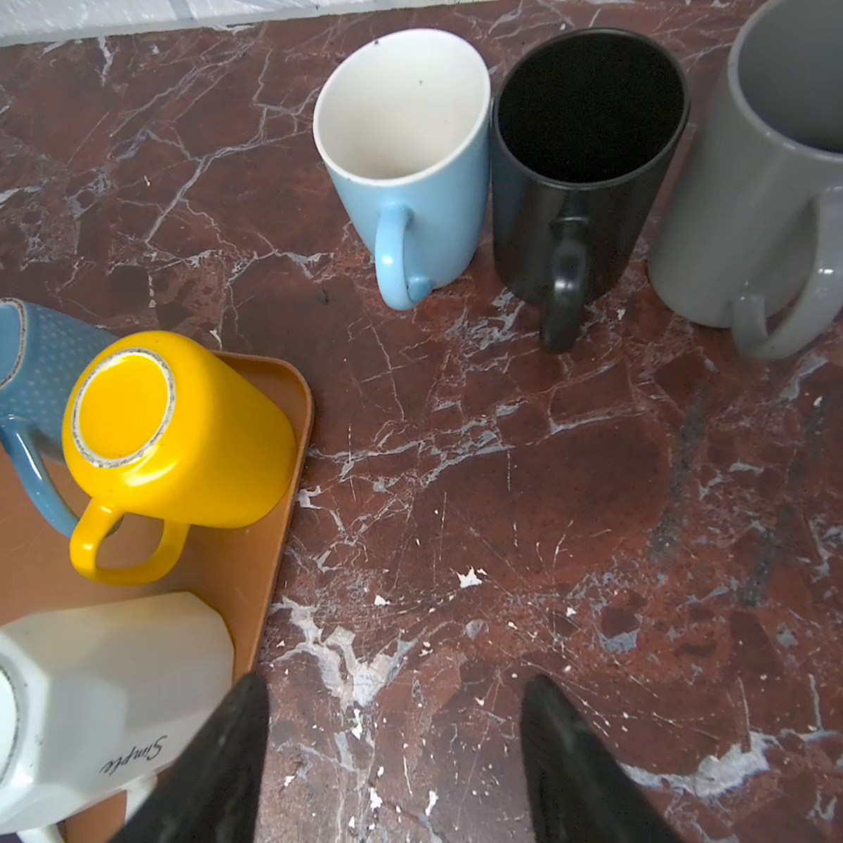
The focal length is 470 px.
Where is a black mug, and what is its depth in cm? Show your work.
Location: (595, 100)
Edges: (492, 149), (648, 214)
Apparent size = sqrt((648 - 492)^2 + (214 - 149)^2) = 169 px
Physical size ≈ 7.6 cm
Distance = focal length * physical size / apparent size = 470 * 7.6 / 169 = 21.1 cm
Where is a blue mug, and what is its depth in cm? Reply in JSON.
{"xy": [19, 353], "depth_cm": 22.3}
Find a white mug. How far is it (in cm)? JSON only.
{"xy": [74, 700], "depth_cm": 17.5}
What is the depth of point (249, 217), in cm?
35.7
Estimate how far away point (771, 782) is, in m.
0.204
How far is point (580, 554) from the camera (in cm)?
24.5
